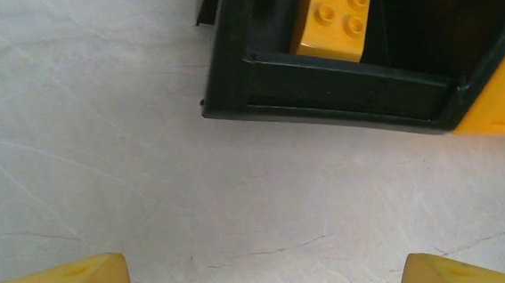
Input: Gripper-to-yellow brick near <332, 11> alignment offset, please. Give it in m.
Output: Right by 0.032 m; up by 0.056 m
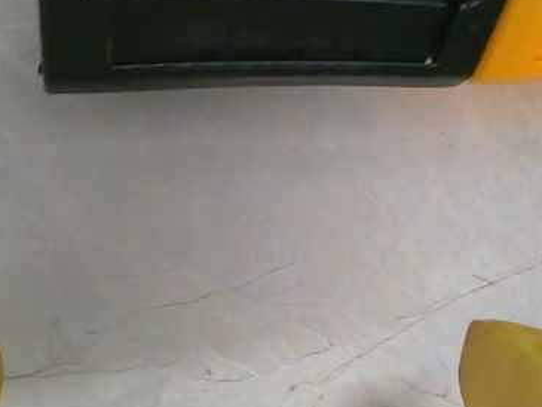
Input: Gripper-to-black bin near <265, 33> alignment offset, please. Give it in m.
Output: Right by 0.009 m; up by 0.031 m
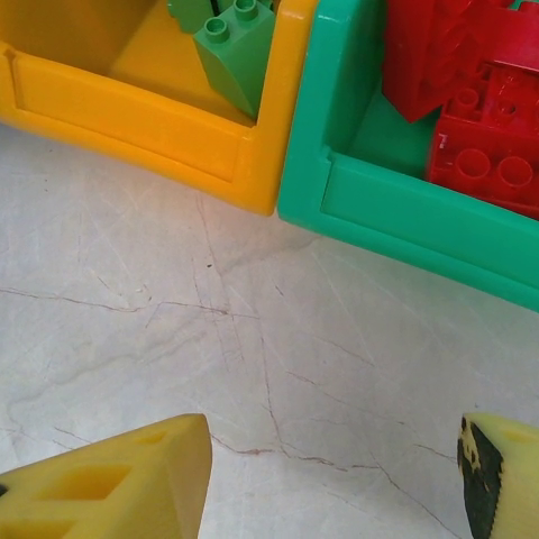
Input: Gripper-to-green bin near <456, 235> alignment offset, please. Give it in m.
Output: Right by 0.040 m; up by 0.020 m
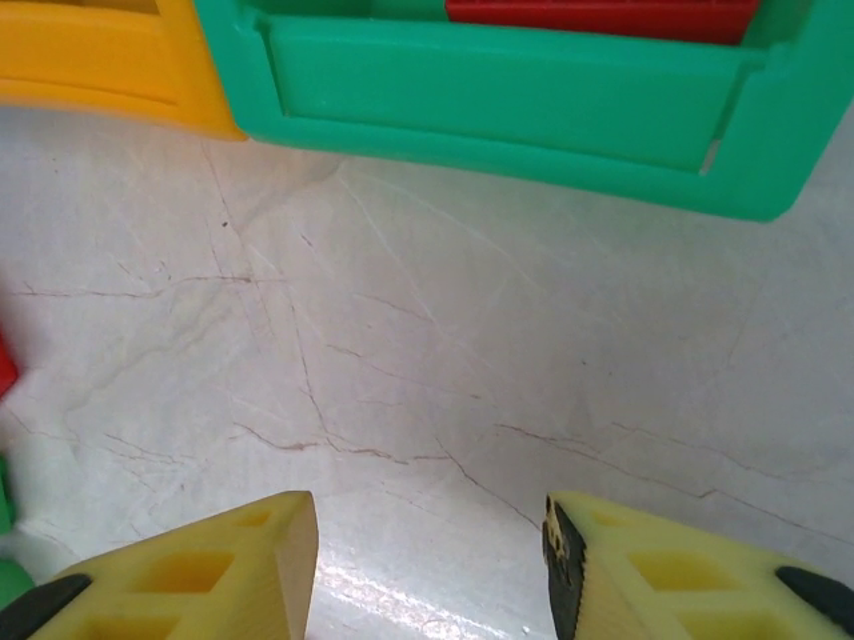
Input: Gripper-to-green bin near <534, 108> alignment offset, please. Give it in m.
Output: Right by 0.020 m; up by 0.065 m
